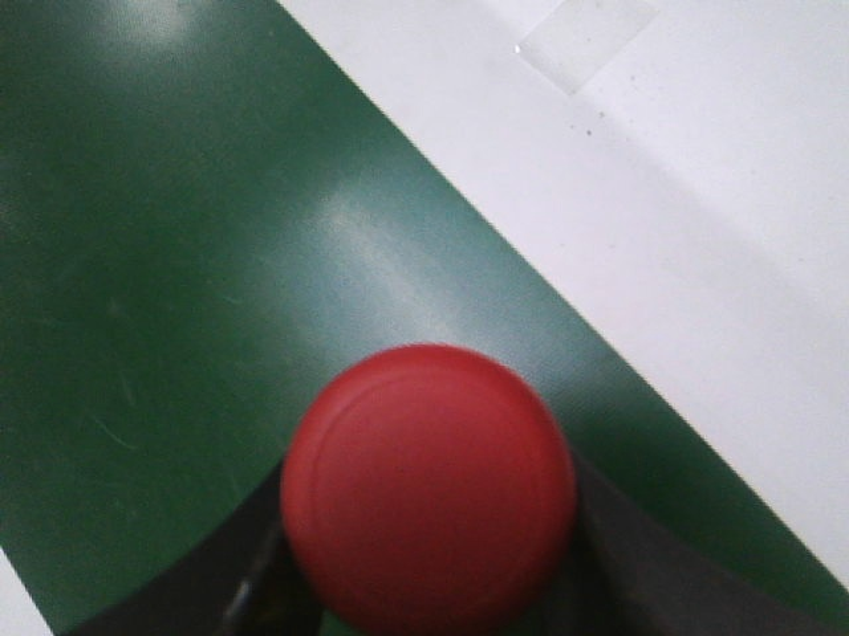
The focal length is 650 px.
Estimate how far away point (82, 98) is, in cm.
18.6
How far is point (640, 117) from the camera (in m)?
0.237
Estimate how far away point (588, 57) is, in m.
0.244
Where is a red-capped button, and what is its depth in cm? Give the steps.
Location: (429, 489)
Endpoints: (281, 490), (575, 490)
Span in pixels = 575 - 281 = 294 px
Real span: about 3.8 cm
Distance = focal length * real span / span in pixels = 650 * 3.8 / 294 = 8.4 cm
